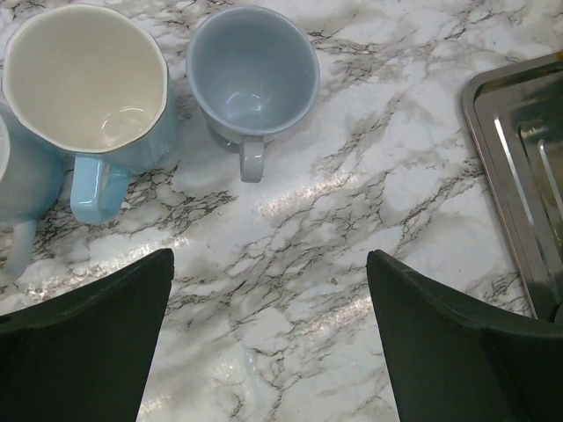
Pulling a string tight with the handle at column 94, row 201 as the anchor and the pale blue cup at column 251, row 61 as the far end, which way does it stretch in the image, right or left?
Right.
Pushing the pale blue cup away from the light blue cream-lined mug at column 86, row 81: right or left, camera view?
Right.
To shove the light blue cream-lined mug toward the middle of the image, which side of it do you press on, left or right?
Left.
